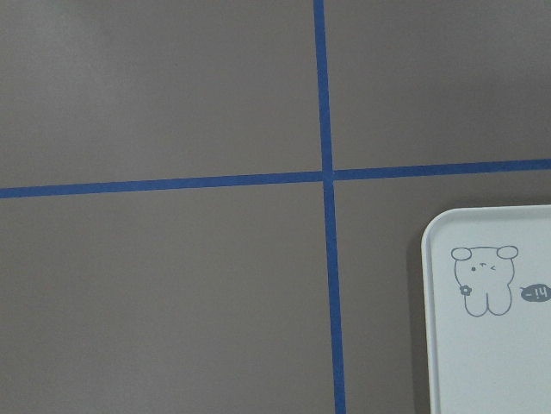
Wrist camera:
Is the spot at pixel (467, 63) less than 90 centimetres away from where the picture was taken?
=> yes
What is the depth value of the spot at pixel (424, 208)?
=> 37.5 centimetres
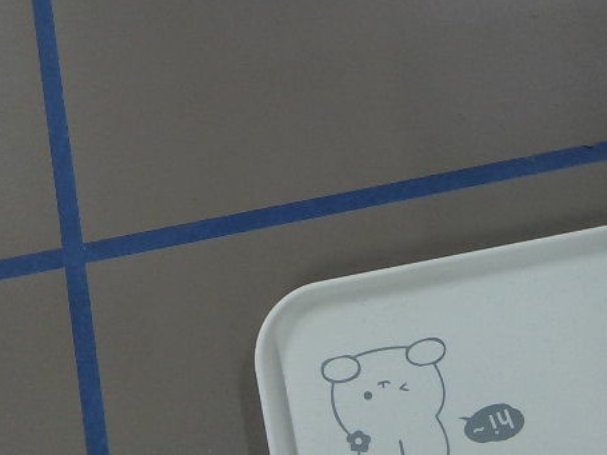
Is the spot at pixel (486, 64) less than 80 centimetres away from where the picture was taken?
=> yes
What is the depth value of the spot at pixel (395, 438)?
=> 29.2 centimetres
